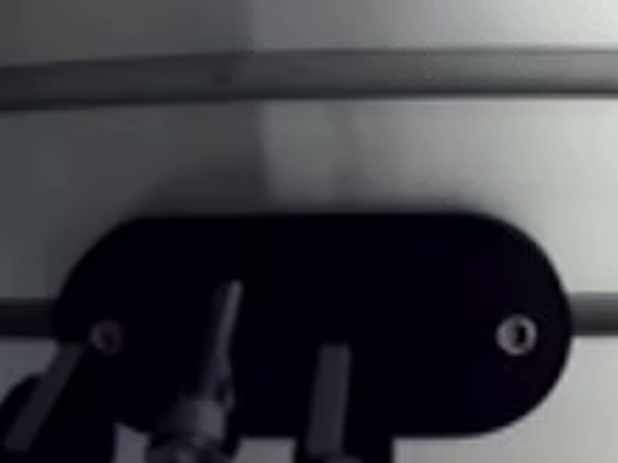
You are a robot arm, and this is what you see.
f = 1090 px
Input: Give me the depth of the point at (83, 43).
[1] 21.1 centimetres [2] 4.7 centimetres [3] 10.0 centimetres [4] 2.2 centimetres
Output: 1
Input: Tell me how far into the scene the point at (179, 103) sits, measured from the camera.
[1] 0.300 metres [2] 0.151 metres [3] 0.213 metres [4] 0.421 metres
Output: 3
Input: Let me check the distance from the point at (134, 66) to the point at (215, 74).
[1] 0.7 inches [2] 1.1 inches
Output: 1
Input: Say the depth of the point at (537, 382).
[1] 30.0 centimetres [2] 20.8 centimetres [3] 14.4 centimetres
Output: 2
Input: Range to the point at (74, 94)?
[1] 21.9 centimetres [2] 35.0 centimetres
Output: 1
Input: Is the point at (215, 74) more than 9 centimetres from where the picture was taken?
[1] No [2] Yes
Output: 2
